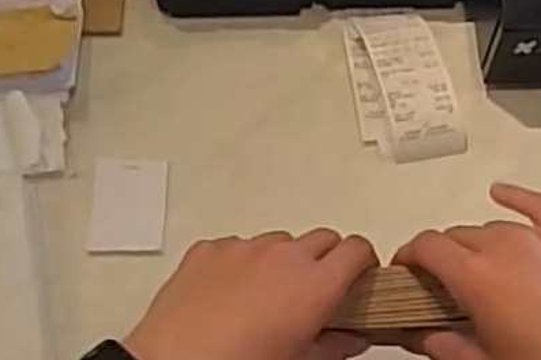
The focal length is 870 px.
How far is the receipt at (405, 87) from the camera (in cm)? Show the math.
Edge pixels: (392, 13), (418, 160)
Actual span ~ 11.9 cm
Apparent span = sqrt((418 - 392)**2 + (160 - 13)**2) = 149 px
Depth = focal length * actual span / apparent span = 870 * 11.9 / 149 = 69.5 cm
